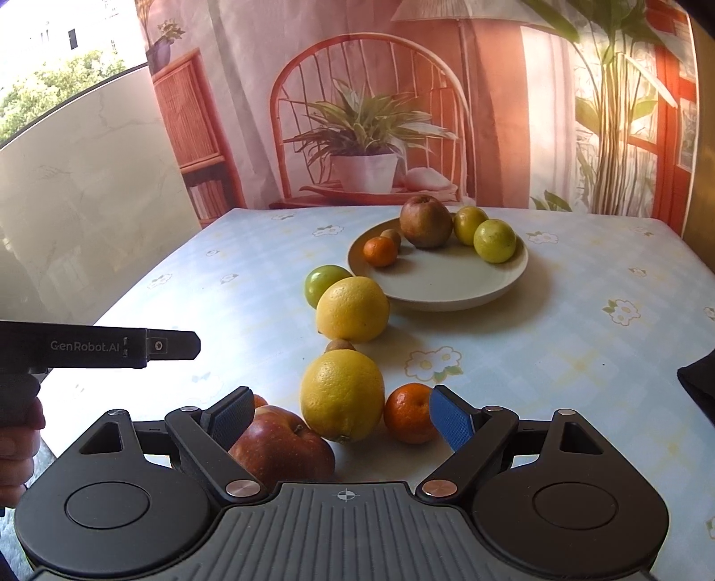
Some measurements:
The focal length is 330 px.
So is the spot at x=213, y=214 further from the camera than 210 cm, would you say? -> No.
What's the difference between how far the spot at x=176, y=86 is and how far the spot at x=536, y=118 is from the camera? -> 15.3 cm.
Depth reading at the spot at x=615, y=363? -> 20.3 cm.
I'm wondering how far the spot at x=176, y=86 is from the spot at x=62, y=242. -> 62.2 cm.
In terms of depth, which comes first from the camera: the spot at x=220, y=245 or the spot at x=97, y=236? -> The spot at x=220, y=245.
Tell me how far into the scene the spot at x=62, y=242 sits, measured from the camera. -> 77.5 cm.
